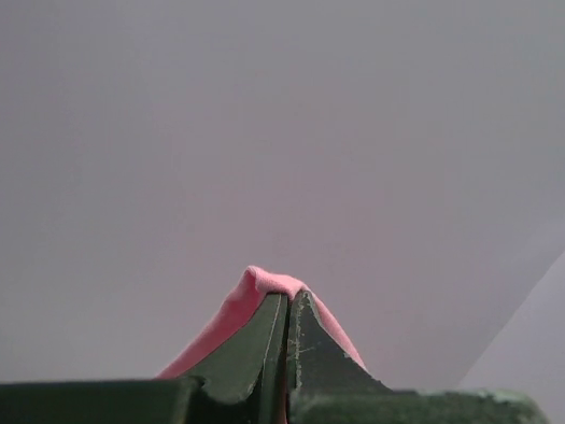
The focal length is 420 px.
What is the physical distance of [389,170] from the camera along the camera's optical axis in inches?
31.05

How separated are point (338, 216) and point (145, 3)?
46.9 cm

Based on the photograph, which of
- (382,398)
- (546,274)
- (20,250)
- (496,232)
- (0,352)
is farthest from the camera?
(546,274)

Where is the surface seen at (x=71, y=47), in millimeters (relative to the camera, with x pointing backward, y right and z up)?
(-627, -300, 234)

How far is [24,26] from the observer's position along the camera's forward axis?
1.997ft

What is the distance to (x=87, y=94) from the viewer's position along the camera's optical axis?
0.653 metres

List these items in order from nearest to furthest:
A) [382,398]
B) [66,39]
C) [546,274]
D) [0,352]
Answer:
[382,398], [66,39], [0,352], [546,274]

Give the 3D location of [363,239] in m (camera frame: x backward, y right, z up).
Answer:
(-0.835, 0.163, -0.055)

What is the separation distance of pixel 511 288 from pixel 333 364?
1.054 m

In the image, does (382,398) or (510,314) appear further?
(510,314)

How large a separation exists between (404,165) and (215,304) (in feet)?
1.488

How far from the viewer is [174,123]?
0.689 meters

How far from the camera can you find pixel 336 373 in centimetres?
7.5

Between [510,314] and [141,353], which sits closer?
[141,353]

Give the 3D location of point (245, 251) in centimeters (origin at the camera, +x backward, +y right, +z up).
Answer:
(-79.6, -6.8, -7.4)

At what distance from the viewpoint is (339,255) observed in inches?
33.05

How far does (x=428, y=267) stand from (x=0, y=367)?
0.860 meters

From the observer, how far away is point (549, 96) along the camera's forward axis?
2.603 ft

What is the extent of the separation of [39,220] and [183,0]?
0.415 meters

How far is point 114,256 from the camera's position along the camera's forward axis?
0.754 metres

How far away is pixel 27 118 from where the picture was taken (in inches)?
25.63

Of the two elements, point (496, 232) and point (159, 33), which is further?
point (496, 232)

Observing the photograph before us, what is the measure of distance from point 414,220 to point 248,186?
1.142ft
